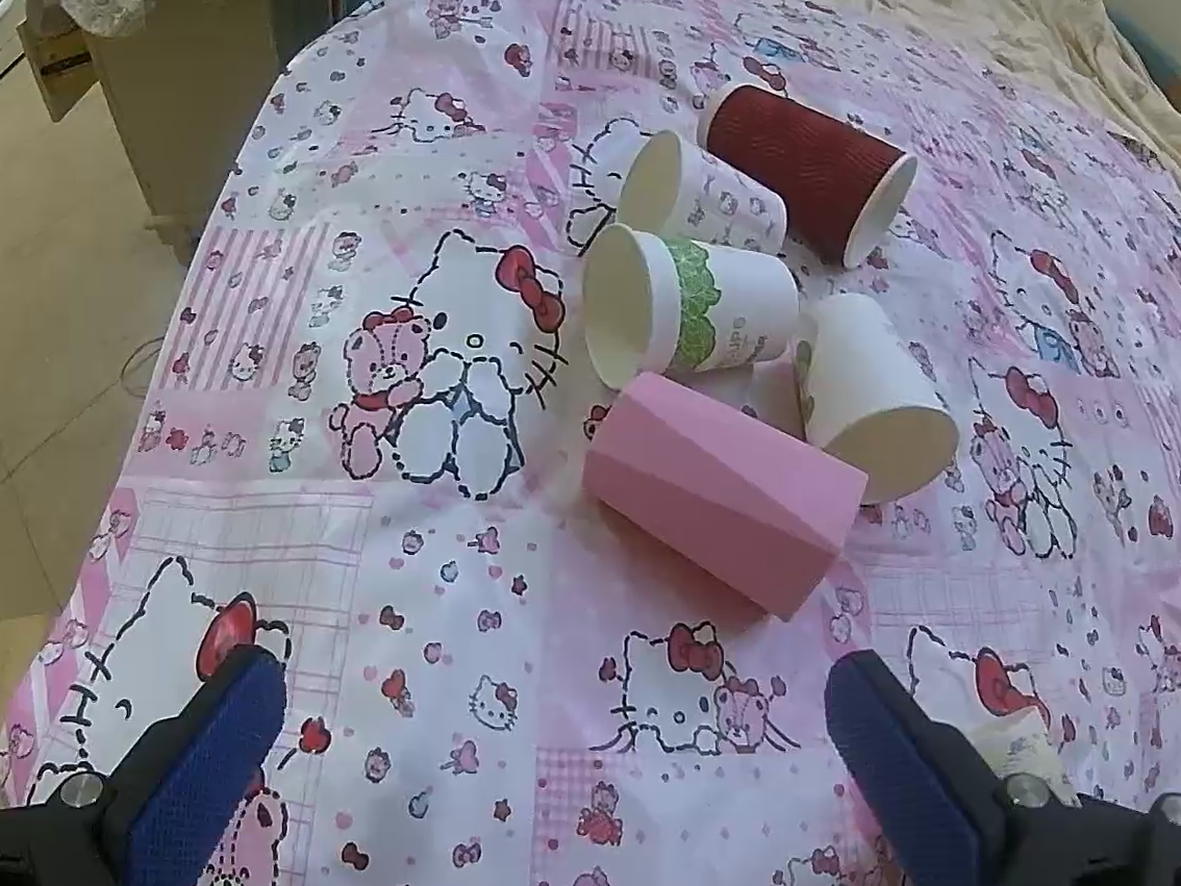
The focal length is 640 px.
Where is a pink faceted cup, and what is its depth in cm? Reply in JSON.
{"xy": [719, 503], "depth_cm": 21.4}
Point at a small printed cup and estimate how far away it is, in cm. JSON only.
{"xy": [701, 196], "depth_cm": 27.9}
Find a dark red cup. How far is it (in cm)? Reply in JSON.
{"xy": [804, 155], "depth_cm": 32.3}
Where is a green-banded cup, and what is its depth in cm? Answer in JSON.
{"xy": [689, 307], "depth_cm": 24.3}
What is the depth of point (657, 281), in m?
0.236
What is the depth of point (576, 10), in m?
0.445
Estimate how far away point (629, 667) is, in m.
0.228
